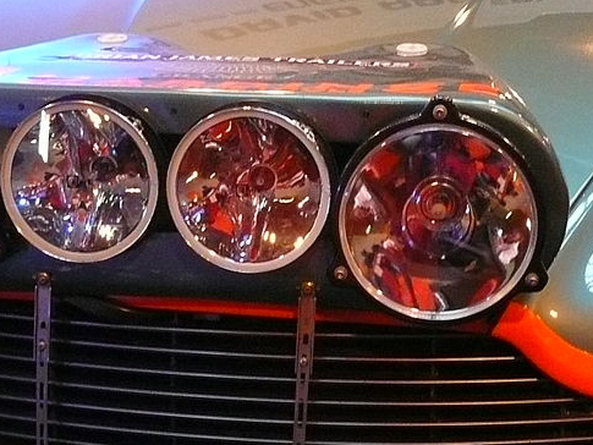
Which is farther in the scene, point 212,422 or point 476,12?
point 476,12

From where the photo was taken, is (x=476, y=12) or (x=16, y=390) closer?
(x=16, y=390)

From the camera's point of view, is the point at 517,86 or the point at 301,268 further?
the point at 517,86

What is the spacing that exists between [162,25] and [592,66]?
1.81 feet

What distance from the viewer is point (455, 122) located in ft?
3.32

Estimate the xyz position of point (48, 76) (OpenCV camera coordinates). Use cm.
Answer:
(-23, -14, 110)

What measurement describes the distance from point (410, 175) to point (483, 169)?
0.07 metres

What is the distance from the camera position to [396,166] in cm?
106

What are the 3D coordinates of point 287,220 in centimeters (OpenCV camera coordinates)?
(-1, 0, 110)

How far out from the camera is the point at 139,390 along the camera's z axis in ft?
3.94

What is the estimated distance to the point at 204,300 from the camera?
3.76 ft

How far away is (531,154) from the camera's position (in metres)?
1.03

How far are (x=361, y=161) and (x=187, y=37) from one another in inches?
19.6

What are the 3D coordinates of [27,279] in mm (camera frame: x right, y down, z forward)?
(-259, 54, 1173)

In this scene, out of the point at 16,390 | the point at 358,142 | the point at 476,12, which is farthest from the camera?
the point at 476,12

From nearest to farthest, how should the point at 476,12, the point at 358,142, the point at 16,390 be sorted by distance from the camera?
1. the point at 358,142
2. the point at 16,390
3. the point at 476,12

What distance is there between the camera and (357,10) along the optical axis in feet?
5.10

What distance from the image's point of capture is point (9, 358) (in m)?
1.23

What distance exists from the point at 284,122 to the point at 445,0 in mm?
656

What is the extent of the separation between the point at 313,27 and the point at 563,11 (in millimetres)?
355

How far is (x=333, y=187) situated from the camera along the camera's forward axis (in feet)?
3.44

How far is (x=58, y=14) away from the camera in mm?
1656

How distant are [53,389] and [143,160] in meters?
0.27
